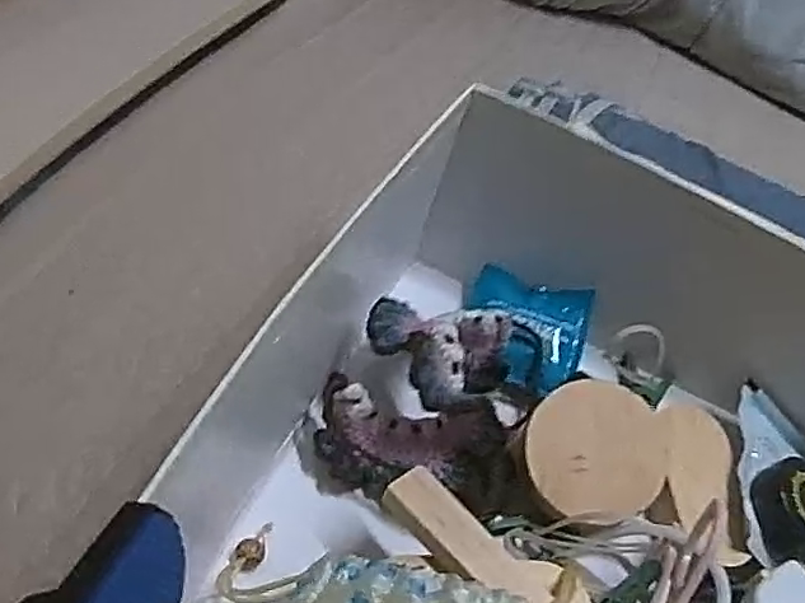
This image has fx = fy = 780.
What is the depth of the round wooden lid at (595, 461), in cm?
34.4
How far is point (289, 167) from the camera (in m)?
0.476
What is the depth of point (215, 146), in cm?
47.4
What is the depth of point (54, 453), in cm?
30.8
